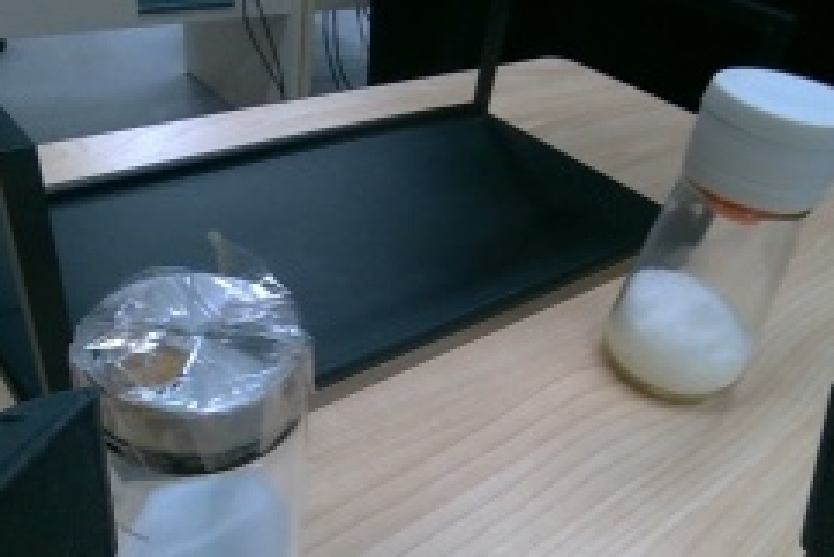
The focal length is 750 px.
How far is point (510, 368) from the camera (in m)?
0.367
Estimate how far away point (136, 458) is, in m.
0.170
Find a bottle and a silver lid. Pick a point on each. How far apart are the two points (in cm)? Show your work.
Bottle: at (776, 129), depth ≈ 25.8 cm
Silver lid: at (192, 344), depth ≈ 17.2 cm
Difference across the image ≈ 19.6 cm
Depth difference = 25.8 − 17.2 = 8.6 cm
Total distance = √(difference across the image² + depth difference²) = √(19.6² + 8.6²) = 21.4 cm
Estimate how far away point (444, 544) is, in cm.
27.8
